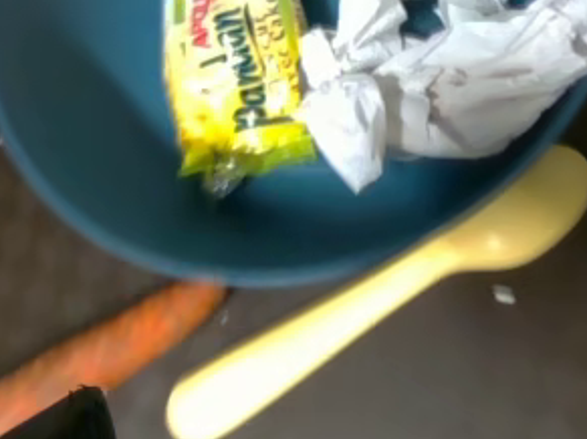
Measured from the camera, the bowl at column 93, row 65 is 0.241 metres away.
Looking through the camera, the spoon at column 376, row 297 is about 0.213 metres away.
The camera depth at the point at column 434, row 79 is 0.180 metres.
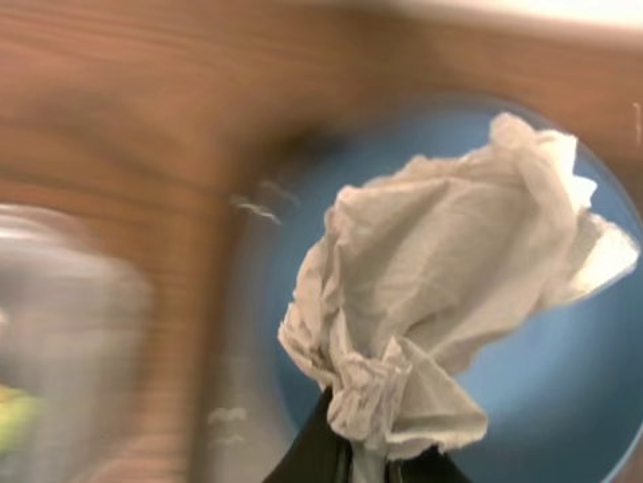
Measured from the camera, the point at column 253, row 416 is 0.241 metres away.
Looking through the camera, the point at column 490, row 443 is about 0.225 metres away.
The camera depth at the point at column 204, row 369 is 0.245 metres.
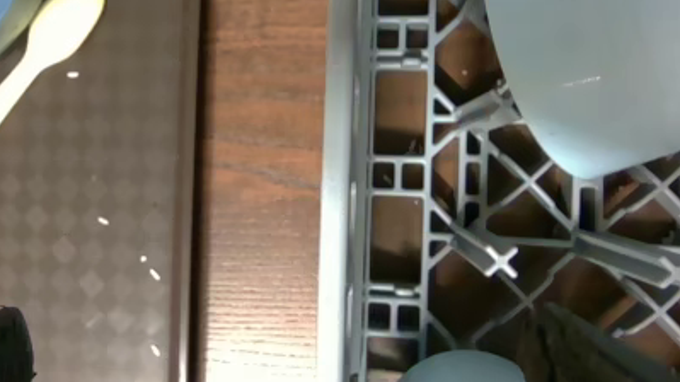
Measured from the camera, the white bowl at column 621, row 0 is 0.159 metres away.
Looking through the camera, the point at column 483, row 79 is about 0.275 metres away.
The camera depth at the point at column 132, row 147 is 0.290 metres.
